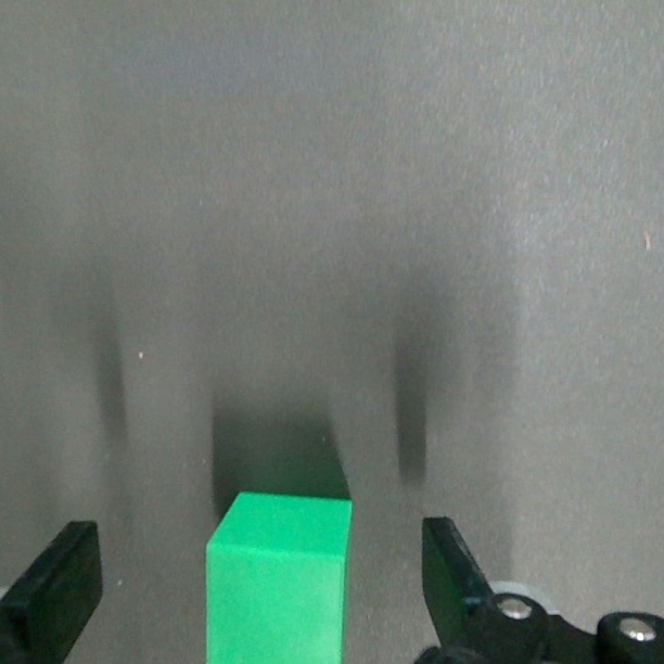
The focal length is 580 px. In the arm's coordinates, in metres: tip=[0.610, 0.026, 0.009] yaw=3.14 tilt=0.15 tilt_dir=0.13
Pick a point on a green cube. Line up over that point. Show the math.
Green cube: pixel (276, 551)
Spot straight below the gripper: (263, 559)
Error right in the picture ≈ 0.008 m
Error up in the picture ≈ 0.013 m
Picture right, in the arm's axes = (cos(yaw), sin(yaw)) = (cos(3.14), sin(3.14)) = (-1.000, 0.002)
Picture up, in the arm's axes = (-sin(yaw), cos(yaw)) = (-0.002, -1.000)
Move = error right * picture right + error up * picture up = 0.008 * (-1.000, 0.002) + 0.013 * (-0.002, -1.000) = (-0.008, -0.013) m
Goal = tip + move = (0.610, 0.026) + (-0.008, -0.013) = (0.602, 0.013) m
Distance to move = sqrt((-0.008)^2 + (-0.013)^2) = 0.015 m
Already lined up (within 0.02 m)? 0.015 < 0.02, so yes
